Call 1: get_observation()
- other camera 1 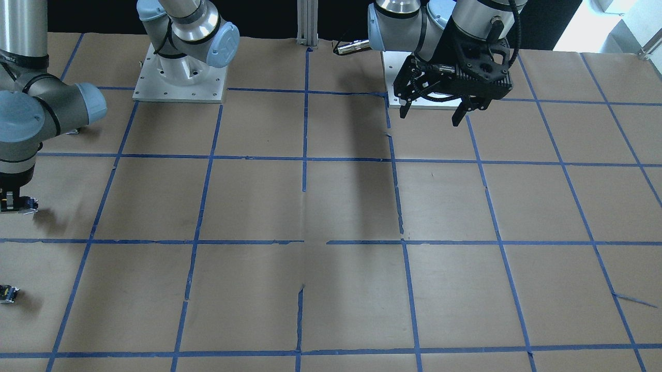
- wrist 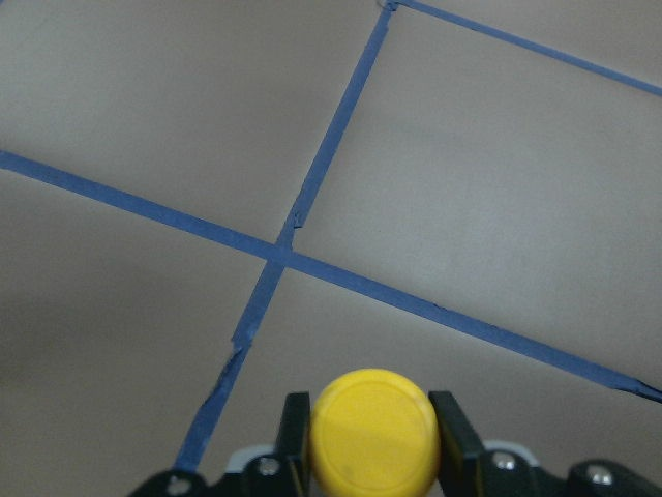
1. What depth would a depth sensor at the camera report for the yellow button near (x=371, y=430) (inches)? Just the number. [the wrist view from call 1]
5.1
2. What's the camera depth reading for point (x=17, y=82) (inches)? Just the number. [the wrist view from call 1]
11.3
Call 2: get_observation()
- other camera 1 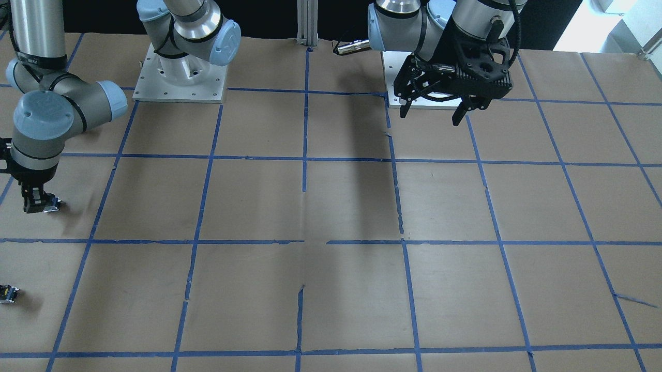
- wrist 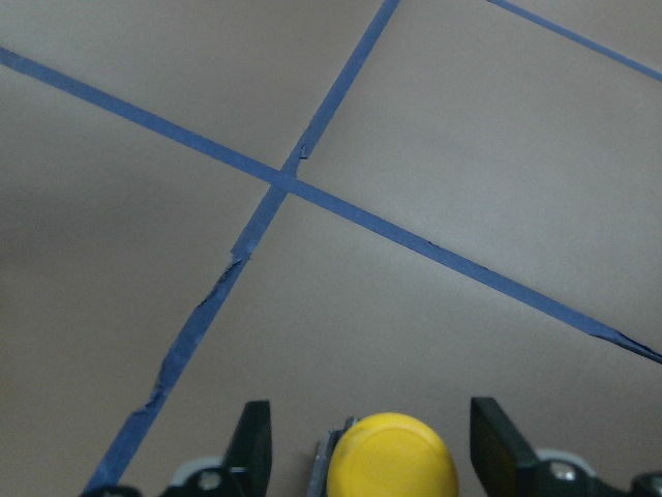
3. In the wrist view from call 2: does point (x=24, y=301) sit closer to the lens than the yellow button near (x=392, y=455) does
Nope.
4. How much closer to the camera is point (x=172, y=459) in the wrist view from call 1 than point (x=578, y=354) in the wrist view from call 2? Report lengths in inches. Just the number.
1.8
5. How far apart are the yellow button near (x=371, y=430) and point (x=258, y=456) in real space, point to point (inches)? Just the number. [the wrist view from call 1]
1.3
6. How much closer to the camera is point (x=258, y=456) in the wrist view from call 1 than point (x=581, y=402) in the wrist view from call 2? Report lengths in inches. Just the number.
5.0
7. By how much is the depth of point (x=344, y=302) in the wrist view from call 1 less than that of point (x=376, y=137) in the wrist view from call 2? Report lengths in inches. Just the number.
1.7
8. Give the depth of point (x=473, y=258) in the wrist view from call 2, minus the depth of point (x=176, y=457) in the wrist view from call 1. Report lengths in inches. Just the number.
2.3
